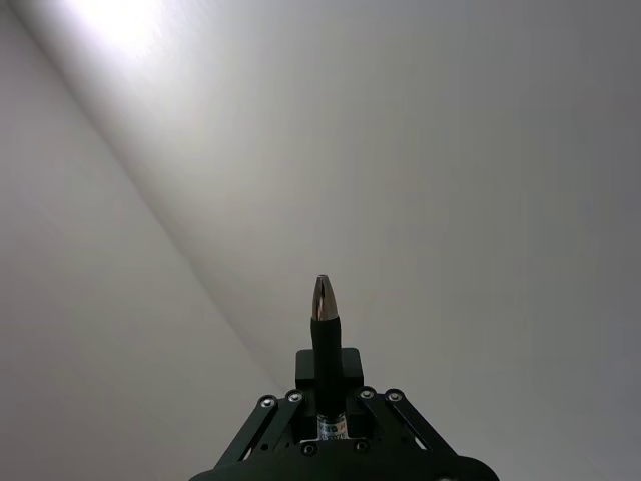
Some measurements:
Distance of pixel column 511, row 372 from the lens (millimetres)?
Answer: 399 mm
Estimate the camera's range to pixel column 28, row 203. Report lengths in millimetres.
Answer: 815 mm
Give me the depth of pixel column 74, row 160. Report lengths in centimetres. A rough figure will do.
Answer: 88 cm
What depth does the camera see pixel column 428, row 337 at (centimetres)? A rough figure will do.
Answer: 46 cm
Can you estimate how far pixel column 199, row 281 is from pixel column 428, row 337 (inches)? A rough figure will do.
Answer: 25 in
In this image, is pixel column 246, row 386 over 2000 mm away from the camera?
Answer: no
